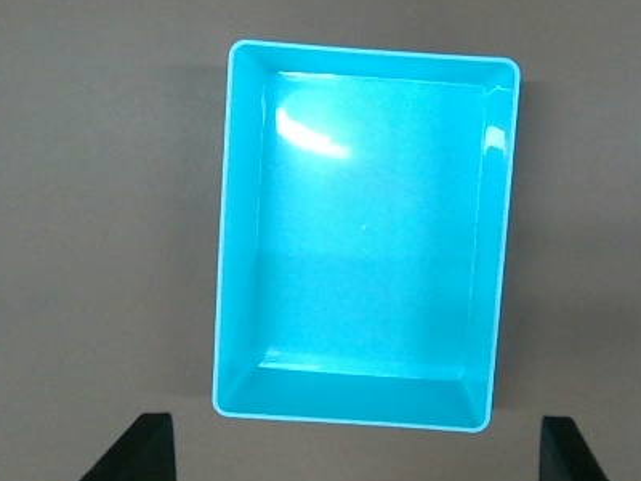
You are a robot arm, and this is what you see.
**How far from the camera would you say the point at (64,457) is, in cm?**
About 67.9 centimeters

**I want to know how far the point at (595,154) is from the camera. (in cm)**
About 58.7 centimeters

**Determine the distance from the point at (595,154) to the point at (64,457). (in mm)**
About 622 millimeters

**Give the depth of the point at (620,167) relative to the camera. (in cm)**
About 58.5 centimeters

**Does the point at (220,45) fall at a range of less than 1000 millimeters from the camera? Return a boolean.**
True

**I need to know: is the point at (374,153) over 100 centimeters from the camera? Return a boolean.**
False

